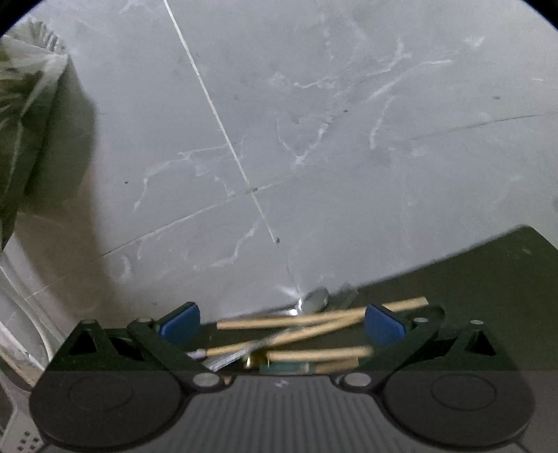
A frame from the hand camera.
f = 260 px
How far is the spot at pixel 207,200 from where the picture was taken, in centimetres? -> 23.3 cm
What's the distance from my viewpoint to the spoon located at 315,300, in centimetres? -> 27.7 cm
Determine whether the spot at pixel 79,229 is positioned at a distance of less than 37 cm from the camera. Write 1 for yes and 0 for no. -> 1
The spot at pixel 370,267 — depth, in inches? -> 10.4 in
